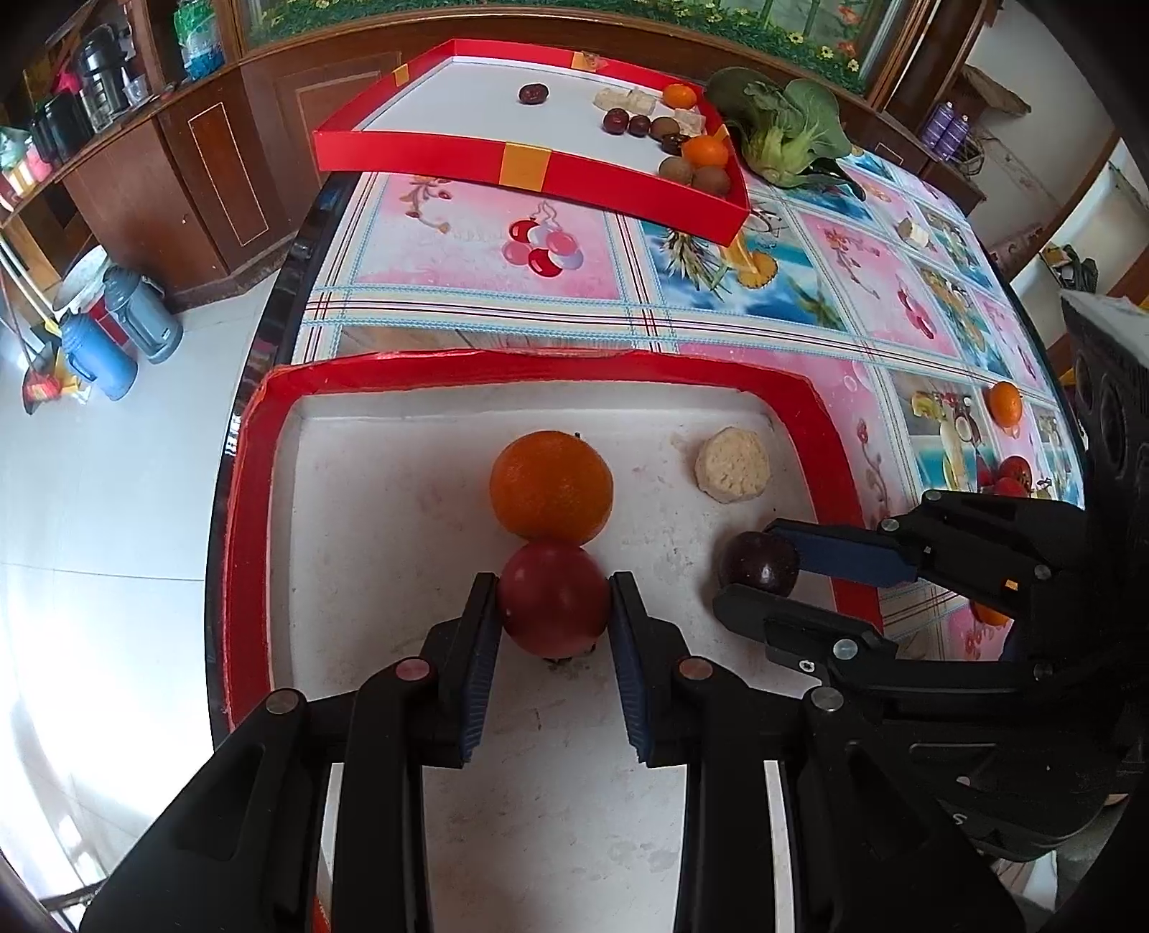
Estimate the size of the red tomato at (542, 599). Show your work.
Physical size ≈ 2.8 cm
Opposite edges: (498, 599), (609, 599)
Size in the image = 609 − 498 = 111 px
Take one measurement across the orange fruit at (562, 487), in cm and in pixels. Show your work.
Physical size ≈ 3.4 cm
Opposite edges: (490, 479), (613, 493)
Size in the image = √((613 − 490)² + (493 − 479)²) = 124 px
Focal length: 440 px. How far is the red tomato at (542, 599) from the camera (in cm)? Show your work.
Depth = focal length × physical size ÷ size in the image = 440 × 2.8 ÷ 111 = 11.1 cm
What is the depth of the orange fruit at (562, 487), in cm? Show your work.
Depth = focal length × physical size ÷ size in the image = 440 × 3.4 ÷ 124 = 12.1 cm
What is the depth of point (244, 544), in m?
0.101
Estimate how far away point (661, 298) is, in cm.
20.0
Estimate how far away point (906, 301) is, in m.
0.244
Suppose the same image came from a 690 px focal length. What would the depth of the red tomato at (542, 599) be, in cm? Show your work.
Depth = focal length × physical size ÷ size in the image = 690 × 2.8 ÷ 111 = 17.4 cm
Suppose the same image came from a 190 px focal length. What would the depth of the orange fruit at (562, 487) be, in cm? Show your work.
Depth = focal length × physical size ÷ size in the image = 190 × 3.4 ÷ 124 = 5.2 cm
